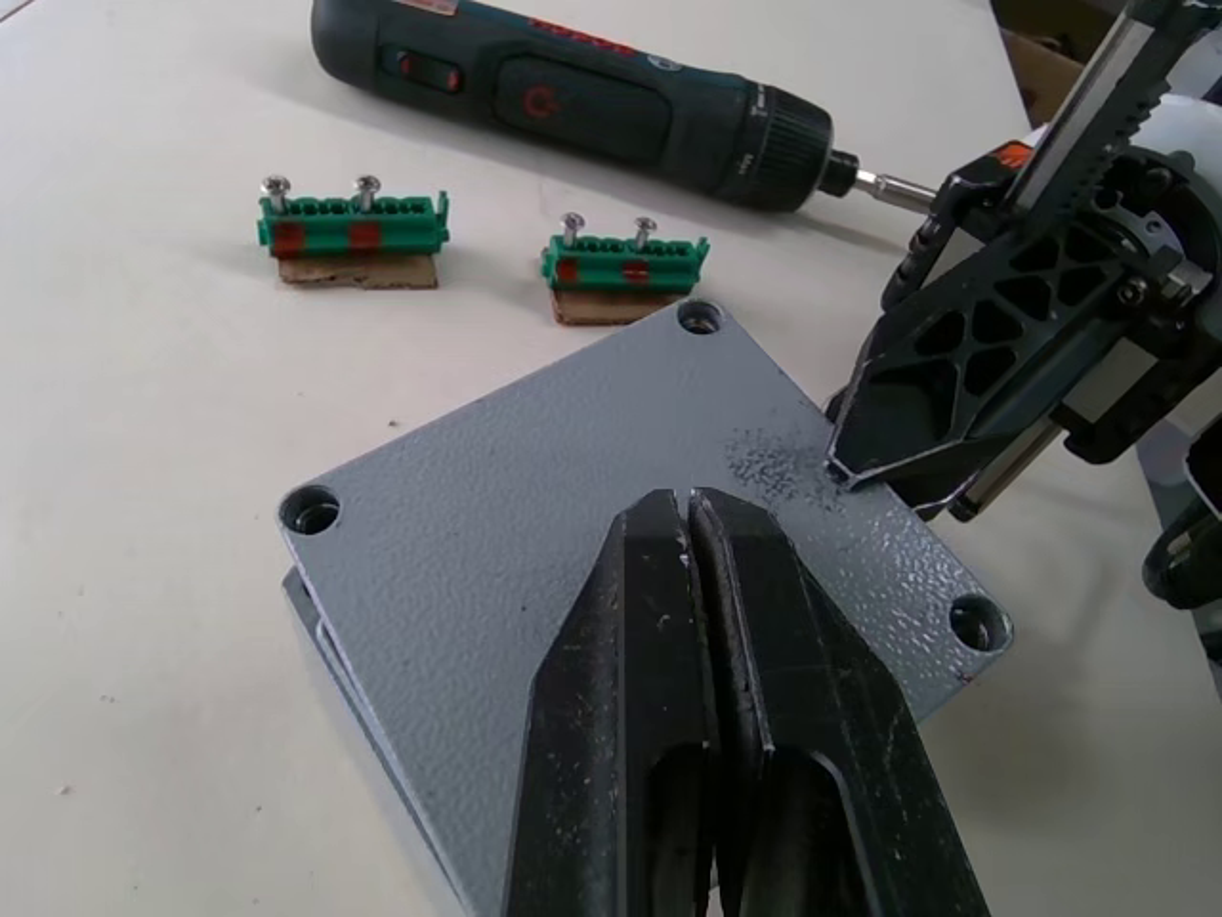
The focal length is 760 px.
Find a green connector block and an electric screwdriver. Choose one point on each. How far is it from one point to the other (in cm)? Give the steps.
Green connector block: at (608, 266), depth ≈ 21.6 cm
Electric screwdriver: at (732, 138), depth ≈ 24.4 cm
Gap in the image plane ≈ 6.4 cm
Depth gap = 24.4 - 21.6 = 2.8 cm
Total distance = √(gap in the image plane² + depth gap²) = √(6.4² + 2.8²) = 7.0 cm
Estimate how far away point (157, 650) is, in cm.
14.1
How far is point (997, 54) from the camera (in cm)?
42.6
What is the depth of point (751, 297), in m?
0.25
